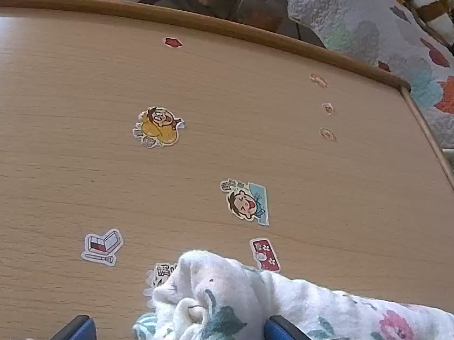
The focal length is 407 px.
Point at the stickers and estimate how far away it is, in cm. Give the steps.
Pixel: (159, 129)
Opposite edges: (138, 119), (178, 138)
Apparent span = √((178 - 138)² + (138 - 119)²) = 44 px
Real span ≈ 2.7 cm
Depth = focal length · real span / apparent span = 407 · 2.7 / 44 = 25.0 cm
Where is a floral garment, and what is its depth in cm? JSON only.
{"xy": [240, 330], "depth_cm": 12.8}
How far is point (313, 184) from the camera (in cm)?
25.2
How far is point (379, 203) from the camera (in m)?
0.264
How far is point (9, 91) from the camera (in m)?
0.220
